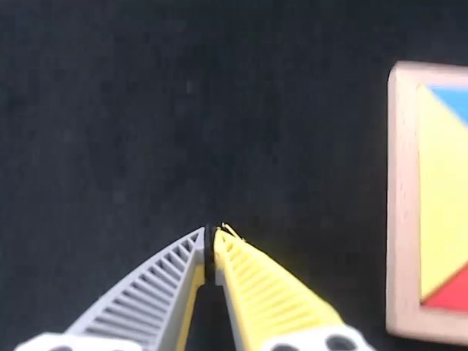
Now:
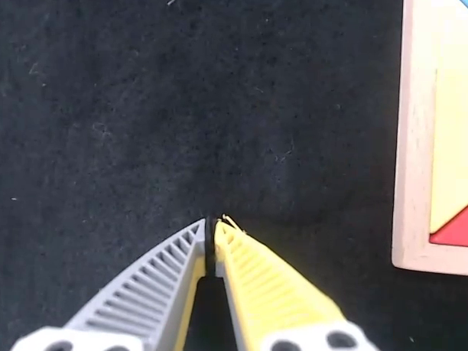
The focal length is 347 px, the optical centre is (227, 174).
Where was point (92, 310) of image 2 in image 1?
on the gripper
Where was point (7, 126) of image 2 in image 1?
[33, 183]
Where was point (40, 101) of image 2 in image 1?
[66, 162]
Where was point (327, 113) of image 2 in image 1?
[324, 184]
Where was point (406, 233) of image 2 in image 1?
[398, 300]
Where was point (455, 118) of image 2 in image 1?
[438, 194]
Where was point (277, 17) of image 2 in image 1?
[281, 99]
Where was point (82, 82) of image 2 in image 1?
[106, 147]
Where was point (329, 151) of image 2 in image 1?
[326, 218]
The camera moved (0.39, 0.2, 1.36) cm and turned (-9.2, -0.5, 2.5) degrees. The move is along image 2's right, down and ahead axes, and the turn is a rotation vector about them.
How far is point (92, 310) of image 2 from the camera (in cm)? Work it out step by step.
Same point in image 1: it moves with the camera, so can't triangulate
Depth ~ 8.4 cm
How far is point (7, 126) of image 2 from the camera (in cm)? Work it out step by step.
Same point in image 1: (33, 183)
Lens distortion: small
Corrected for the turn = (33, 183) rotated by (9.2, 0.5, -2.5) degrees = (35, 136)
Parallax in x = 35 - 7 = 28 px
Pixels from centre = 35 - 227 = -192 px
Depth = (focal length * move right - pixels from centre * move ahead) / parallax = (347 * 0.39 - (-192) * 1.36) / 28 = (135.33 - (-261.12)) / 28 = 396.45 / 28 = 14.2 cm
